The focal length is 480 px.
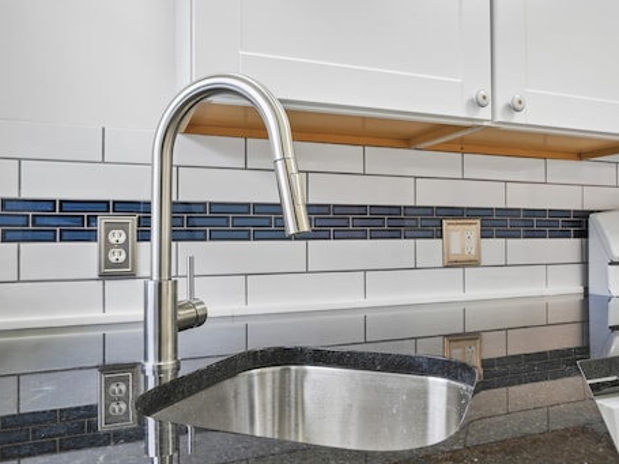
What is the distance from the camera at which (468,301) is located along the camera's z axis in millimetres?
1333

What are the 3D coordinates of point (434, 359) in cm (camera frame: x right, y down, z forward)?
(20, 20, 76)

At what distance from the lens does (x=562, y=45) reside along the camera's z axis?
1.08m

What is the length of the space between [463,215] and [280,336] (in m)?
0.70

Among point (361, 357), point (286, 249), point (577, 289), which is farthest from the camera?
point (577, 289)

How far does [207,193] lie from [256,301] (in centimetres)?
28

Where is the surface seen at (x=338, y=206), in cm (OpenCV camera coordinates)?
(7, -7, 123)

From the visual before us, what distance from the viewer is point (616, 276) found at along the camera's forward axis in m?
1.35

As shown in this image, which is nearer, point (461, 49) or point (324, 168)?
point (461, 49)

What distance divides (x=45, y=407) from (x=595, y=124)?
120 cm

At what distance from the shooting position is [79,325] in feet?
3.41

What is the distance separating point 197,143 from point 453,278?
2.52ft

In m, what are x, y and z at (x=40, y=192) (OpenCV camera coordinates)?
(-0.55, -0.08, 1.03)

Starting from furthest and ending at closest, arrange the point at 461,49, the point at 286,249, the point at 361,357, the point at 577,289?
the point at 577,289, the point at 286,249, the point at 461,49, the point at 361,357

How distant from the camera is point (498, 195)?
1.40 meters

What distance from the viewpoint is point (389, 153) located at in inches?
50.5

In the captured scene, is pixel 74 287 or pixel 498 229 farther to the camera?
pixel 498 229

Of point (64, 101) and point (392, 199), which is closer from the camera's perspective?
point (64, 101)

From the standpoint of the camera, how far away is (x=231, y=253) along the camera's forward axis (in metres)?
1.15

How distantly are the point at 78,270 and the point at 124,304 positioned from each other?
0.12 m

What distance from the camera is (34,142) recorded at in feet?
3.39

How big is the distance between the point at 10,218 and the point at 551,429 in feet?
3.36

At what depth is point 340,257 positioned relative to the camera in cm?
123
